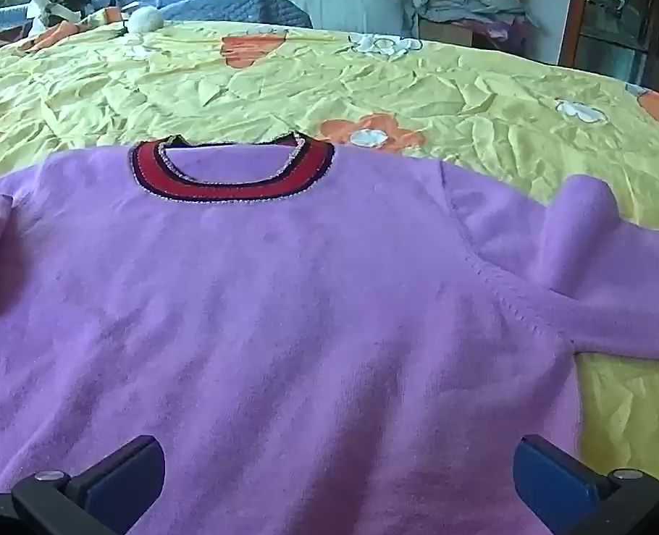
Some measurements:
what is distance of the spot at pixel (103, 222) to the camera
A: 38.0 cm
B: 10.9 cm
C: 20.4 cm
D: 5.9 cm
A

what is distance of the spot at pixel (86, 261) to the camera
A: 34.1 cm
B: 56.4 cm
A

what is distance of the spot at pixel (211, 428) to the camera
A: 38.4 cm
B: 24.6 cm
B

what is distance of the spot at pixel (507, 78) to the camera
A: 127.2 cm
B: 88.5 cm
C: 61.6 cm
C

what is distance of the spot at pixel (357, 294) to the camera
A: 31.6 cm
B: 11.9 cm
C: 7.3 cm
D: 19.4 cm
A

what is distance of the spot at pixel (502, 251) to the camera
A: 34.4 cm
B: 24.0 cm
A

distance camera the spot at pixel (89, 439)
A: 134.5 cm
B: 42.5 cm
C: 23.9 cm
D: 75.6 cm
C

